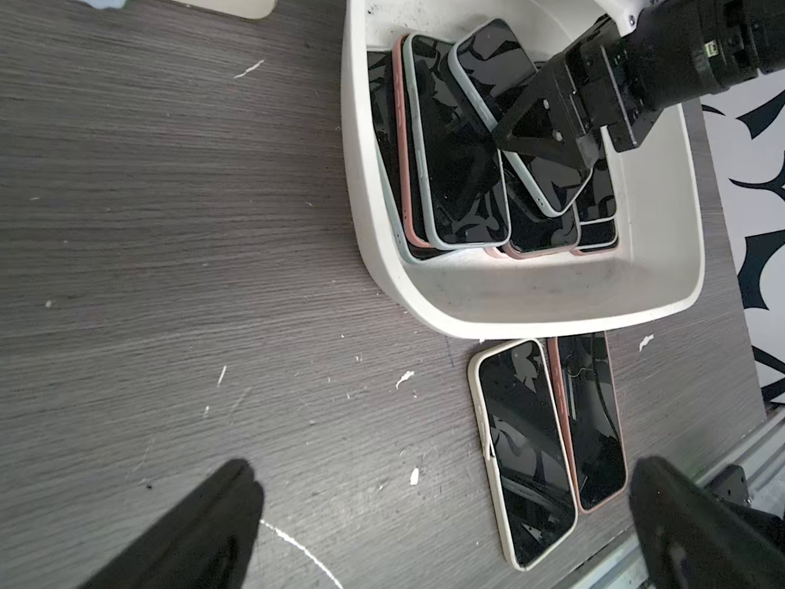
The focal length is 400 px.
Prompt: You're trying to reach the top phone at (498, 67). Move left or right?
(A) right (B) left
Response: (A) right

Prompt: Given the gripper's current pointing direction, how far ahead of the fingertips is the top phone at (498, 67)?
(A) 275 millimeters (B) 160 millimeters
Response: (A) 275 millimeters

